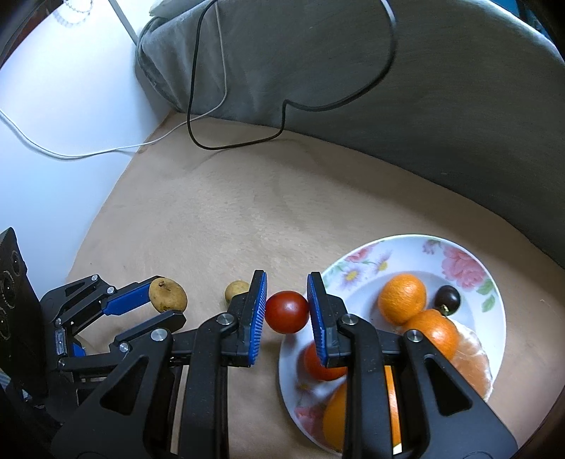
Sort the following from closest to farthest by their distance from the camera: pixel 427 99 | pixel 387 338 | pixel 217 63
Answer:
1. pixel 387 338
2. pixel 427 99
3. pixel 217 63

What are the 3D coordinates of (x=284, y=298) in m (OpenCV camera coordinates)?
(0.000, 0.039, 0.110)

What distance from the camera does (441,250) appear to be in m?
0.130

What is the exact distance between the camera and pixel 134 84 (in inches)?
10.28

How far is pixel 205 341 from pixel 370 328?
60mm

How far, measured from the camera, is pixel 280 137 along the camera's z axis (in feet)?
0.840

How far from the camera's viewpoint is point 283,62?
16.6 centimetres

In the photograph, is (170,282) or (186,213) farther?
(186,213)

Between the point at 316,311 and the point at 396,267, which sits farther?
the point at 396,267

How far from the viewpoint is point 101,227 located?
278 mm

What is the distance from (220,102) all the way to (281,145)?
130mm

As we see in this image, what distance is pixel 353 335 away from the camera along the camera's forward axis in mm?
69

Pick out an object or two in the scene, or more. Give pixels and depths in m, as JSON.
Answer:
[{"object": "small red cherry tomato", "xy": [286, 311], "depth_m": 0.105}, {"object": "dark fruit", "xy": [447, 297], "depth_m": 0.117}]

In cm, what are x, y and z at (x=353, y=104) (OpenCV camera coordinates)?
(6.3, -10.8, 17.0)

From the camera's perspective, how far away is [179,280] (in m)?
0.204

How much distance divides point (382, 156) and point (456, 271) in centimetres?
13.6

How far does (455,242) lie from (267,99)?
251mm

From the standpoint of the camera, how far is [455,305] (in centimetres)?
11.2
